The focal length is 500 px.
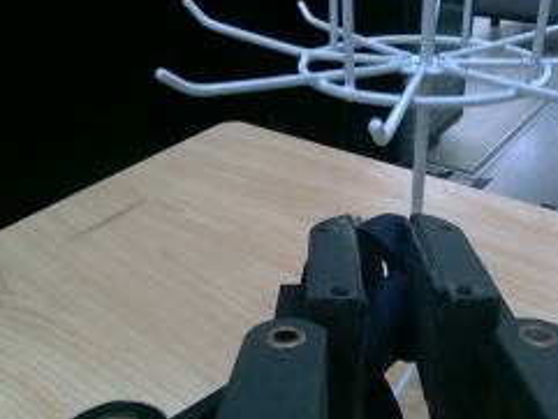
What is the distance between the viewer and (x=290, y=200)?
20.01 inches

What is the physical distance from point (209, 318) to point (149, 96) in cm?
107.6

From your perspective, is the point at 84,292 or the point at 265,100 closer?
the point at 84,292

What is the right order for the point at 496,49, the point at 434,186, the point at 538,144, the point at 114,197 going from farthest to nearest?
the point at 538,144 → the point at 114,197 → the point at 434,186 → the point at 496,49

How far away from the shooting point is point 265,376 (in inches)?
2.50

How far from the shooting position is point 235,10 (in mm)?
1481

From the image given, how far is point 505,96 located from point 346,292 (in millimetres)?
120

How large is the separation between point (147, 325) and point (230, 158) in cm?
26.8

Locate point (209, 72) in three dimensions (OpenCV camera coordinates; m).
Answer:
(-0.190, -0.384, 1.474)

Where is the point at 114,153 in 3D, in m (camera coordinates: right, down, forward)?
(-0.403, -0.136, 1.315)

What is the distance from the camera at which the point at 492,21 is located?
348.6cm

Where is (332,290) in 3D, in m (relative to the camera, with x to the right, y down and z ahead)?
(0.008, 0.013, 0.078)

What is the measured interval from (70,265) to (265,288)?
17.7cm

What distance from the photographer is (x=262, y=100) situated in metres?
1.655

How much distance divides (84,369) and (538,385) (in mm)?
345

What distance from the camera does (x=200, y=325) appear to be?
0.371 m

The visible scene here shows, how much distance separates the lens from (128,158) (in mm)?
1356

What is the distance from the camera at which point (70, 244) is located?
481 mm

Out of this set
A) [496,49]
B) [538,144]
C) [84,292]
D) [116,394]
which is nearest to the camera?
[496,49]

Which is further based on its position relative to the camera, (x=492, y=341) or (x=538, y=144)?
(x=538, y=144)

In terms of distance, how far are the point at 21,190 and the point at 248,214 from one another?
0.856 meters

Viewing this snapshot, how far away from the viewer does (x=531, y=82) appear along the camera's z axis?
17.0cm

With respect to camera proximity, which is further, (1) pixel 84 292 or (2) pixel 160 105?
(2) pixel 160 105
